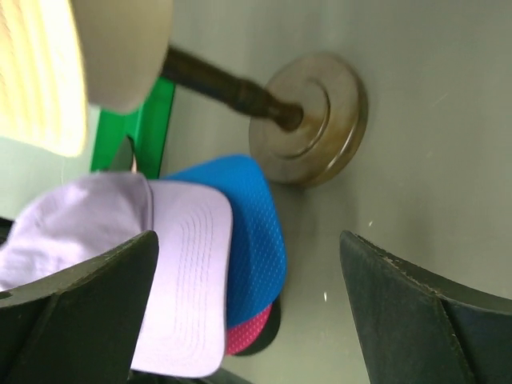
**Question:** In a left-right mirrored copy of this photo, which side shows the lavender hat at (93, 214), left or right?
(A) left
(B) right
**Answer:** B

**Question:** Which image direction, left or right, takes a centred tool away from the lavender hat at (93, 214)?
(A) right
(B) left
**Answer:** A

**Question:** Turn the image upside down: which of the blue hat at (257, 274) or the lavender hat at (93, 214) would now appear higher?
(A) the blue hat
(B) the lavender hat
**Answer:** A

